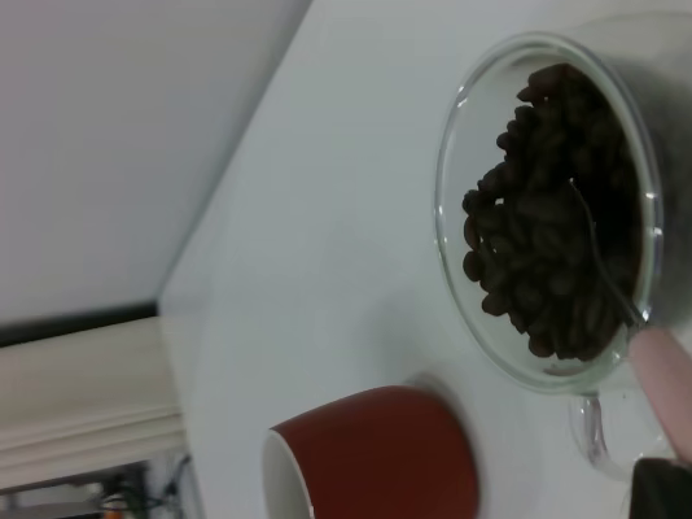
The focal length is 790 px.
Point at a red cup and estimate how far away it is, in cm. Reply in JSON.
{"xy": [377, 491], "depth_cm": 35.1}
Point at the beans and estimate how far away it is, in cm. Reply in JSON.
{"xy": [551, 236], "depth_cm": 19.1}
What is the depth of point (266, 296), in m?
0.62
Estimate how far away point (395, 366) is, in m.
0.44
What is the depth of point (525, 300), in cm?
19.7
